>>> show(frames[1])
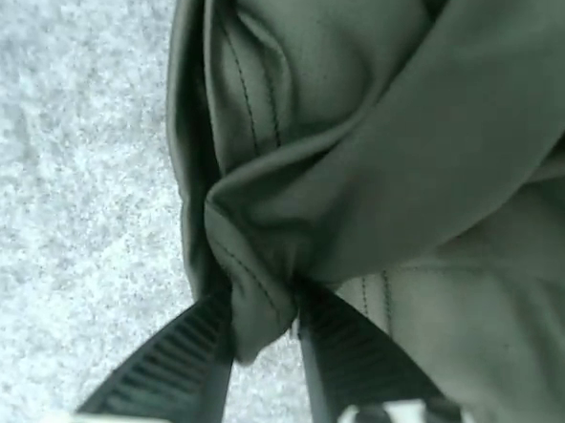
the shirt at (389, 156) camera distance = 114 mm
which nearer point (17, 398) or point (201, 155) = Point (201, 155)
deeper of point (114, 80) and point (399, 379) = Point (114, 80)
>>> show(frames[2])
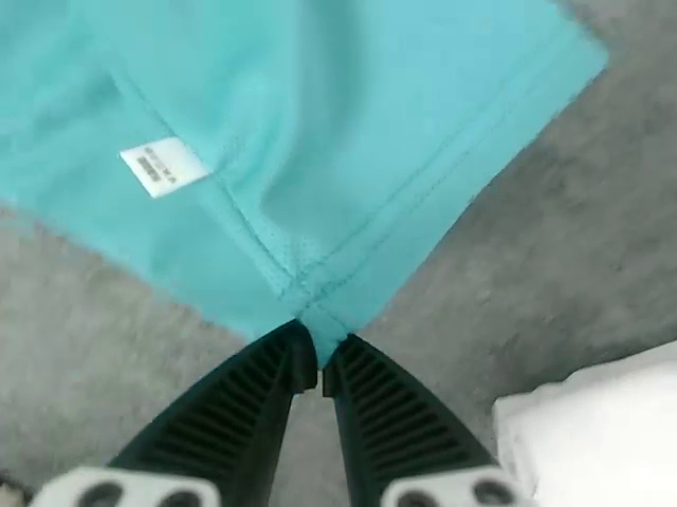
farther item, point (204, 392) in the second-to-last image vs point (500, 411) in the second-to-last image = Point (500, 411) in the second-to-last image
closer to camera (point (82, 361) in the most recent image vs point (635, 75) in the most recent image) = Point (635, 75) in the most recent image
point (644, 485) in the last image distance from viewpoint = 201 mm
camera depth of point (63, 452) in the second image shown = 211 mm
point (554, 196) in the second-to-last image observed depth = 119 mm
